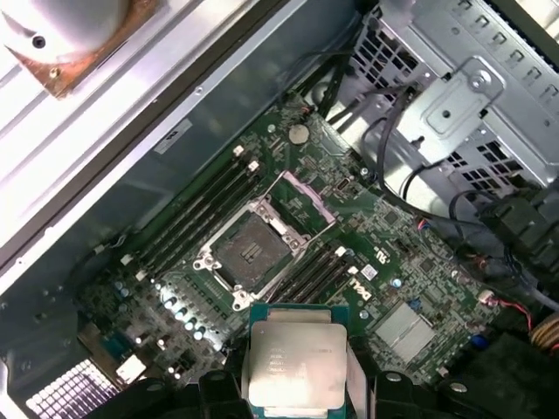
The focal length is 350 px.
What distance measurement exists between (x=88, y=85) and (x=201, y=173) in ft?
0.525

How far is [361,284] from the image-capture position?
1.115ft

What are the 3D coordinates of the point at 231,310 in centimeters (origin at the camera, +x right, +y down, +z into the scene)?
(-4.5, 9.5, 33.8)

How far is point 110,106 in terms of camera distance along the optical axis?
1.193ft

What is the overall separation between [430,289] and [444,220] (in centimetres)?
7.0

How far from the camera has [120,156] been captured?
0.191 m

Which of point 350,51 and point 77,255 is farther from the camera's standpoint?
point 350,51

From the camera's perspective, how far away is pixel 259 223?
1.105 feet

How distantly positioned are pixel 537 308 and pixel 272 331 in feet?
0.944

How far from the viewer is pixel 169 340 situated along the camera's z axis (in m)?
0.335

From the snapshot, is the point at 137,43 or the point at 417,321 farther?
the point at 137,43

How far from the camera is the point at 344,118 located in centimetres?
35.8

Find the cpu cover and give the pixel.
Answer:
(318,203)

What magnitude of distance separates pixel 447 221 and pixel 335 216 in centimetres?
10.5

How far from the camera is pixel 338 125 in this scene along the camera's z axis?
1.171ft

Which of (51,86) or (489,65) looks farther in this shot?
(51,86)

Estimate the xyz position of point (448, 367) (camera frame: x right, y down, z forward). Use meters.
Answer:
(0.166, 0.151, 0.334)

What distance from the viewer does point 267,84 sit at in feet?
0.943
